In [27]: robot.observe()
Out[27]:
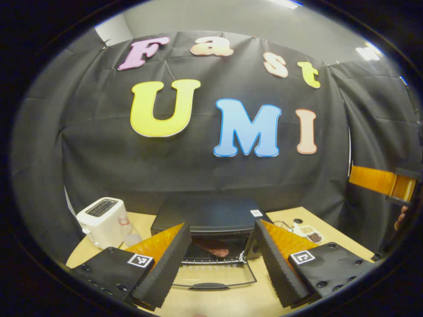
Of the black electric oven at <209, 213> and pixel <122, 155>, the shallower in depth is the black electric oven at <209, 213>.
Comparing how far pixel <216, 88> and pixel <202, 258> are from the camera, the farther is pixel <216, 88>.
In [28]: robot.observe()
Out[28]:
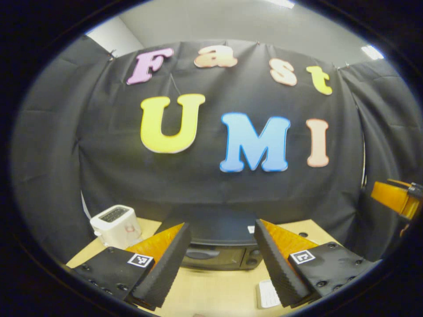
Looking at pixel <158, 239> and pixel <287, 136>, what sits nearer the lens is pixel <158, 239>.
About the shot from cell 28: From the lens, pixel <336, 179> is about 0.648 m away.
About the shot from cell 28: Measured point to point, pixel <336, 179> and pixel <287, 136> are 0.515 m apart.
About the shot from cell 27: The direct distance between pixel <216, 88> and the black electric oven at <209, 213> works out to 0.631 m.
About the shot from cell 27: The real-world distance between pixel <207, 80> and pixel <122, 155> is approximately 0.596 m.
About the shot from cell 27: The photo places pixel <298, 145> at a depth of 0.702 m.
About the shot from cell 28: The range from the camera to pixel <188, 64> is 0.642 m.
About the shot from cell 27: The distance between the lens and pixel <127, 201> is 0.637 m.
